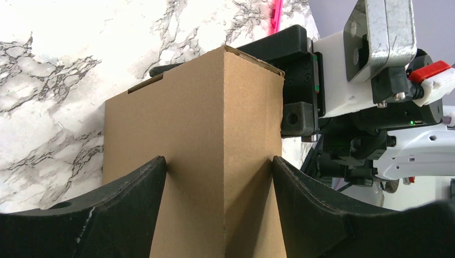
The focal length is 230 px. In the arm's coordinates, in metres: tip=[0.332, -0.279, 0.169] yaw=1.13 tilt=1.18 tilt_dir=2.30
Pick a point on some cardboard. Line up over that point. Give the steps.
Cardboard: at (198, 116)
Going straight down, the gripper lands at: (218, 161)
Error right in the picture ≈ -0.025 m
Error up in the picture ≈ 0.023 m
Picture right, in the arm's axes = (cos(yaw), sin(yaw)) = (cos(1.13), sin(1.13)) = (0.427, 0.904)
Picture up, in the arm's axes = (-sin(yaw), cos(yaw)) = (-0.904, 0.427)
Move = error right × picture right + error up × picture up = -0.025 × (0.427, 0.904) + 0.023 × (-0.904, 0.427) = (-0.031, -0.013) m
Goal = tip + move = (0.332, -0.279) + (-0.031, -0.013) = (0.301, -0.292) m
Distance to move = √((-0.031)² + (-0.013)²) = 0.034 m
Lined up already (within 0.02 m)? 0.034 ≥ 0.02, so no
